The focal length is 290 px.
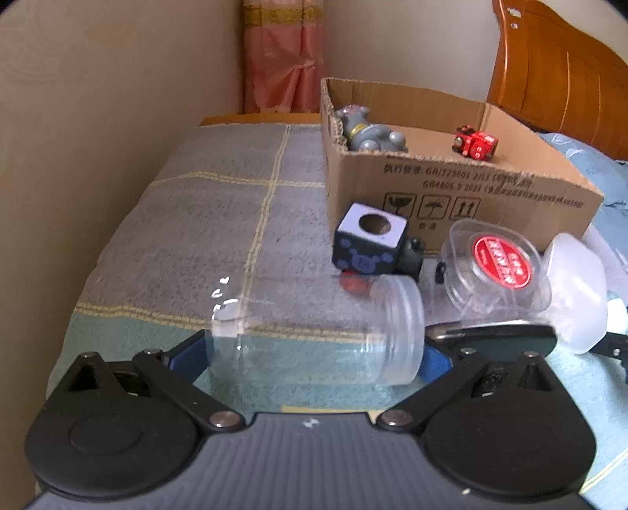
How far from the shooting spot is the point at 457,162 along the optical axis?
14.7 cm

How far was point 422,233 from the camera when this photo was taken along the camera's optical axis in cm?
18.9

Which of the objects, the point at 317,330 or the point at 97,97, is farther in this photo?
the point at 97,97

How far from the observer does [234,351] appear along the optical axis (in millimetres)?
113

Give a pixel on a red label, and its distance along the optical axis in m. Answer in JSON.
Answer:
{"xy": [499, 263], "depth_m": 0.150}

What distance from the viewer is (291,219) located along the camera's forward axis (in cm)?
22.8

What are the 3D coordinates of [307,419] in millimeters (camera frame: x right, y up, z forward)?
(-1, -35, 60)

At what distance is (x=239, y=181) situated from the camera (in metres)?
0.261

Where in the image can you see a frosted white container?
(581, 290)

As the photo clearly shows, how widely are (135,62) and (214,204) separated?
0.253m

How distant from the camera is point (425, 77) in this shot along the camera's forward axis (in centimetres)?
94.2

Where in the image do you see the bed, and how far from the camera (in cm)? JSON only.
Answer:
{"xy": [220, 220], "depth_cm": 22.2}

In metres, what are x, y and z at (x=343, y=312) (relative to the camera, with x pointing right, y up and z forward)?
(0.013, -0.020, 0.120)

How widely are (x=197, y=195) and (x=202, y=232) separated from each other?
53 millimetres

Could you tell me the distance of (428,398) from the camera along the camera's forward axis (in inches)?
2.62

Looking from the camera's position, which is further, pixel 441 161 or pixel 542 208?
pixel 542 208

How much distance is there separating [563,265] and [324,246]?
179 millimetres

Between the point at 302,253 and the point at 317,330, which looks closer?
the point at 317,330

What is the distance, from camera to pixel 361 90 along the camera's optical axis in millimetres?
329

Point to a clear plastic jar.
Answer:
(318, 334)
